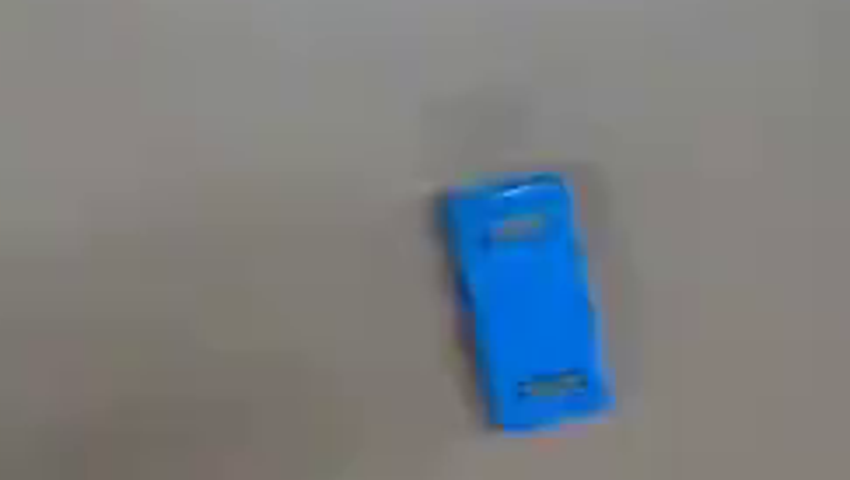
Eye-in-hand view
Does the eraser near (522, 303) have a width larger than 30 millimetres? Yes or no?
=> yes
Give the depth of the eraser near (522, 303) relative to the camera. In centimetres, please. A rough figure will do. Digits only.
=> 60
